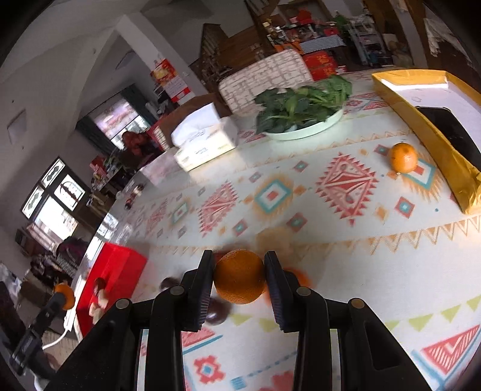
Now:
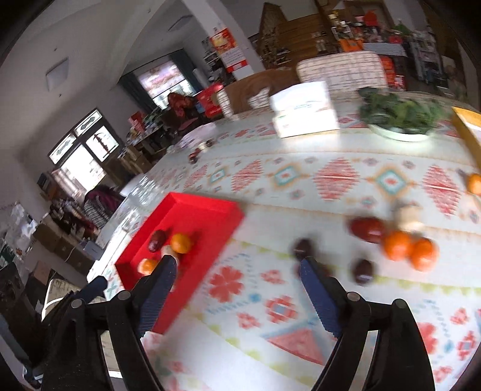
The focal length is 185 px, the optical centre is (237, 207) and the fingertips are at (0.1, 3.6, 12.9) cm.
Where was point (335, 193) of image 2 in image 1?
[210, 224]
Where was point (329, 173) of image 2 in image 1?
[212, 202]
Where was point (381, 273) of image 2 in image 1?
[240, 310]
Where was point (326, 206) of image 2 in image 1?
[200, 240]
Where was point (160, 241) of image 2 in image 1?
[99, 287]
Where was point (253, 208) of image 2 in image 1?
[152, 251]
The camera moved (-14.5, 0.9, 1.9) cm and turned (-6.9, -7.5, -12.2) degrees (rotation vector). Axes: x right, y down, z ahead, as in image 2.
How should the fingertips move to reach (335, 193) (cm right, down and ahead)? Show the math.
Match in image 1: (210, 224)
Lens distortion: too large to triangulate
Depth by eye ≈ 23.9 cm
Right of the camera ≈ 14.0 cm
Down from the camera ≈ -2.0 cm
From the fingertips = (right, down, depth) - fingertips = (14.0, -2.0, 23.9) - (0.1, 3.6, 12.9) = (13.9, -5.6, 11.0) cm
Would closing now pinch that exact spot? no
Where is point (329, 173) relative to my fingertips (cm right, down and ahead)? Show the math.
Match in image 1: (212, 202)
Lens distortion: too large to triangulate
Depth by eye ≈ 26.8 cm
Right of the camera ≈ 14.9 cm
Down from the camera ≈ -5.4 cm
From the fingertips = (right, down, depth) - fingertips = (14.9, -5.4, 26.8) - (0.1, 3.6, 12.9) = (14.8, -9.0, 13.9) cm
Would closing now pinch that exact spot? no
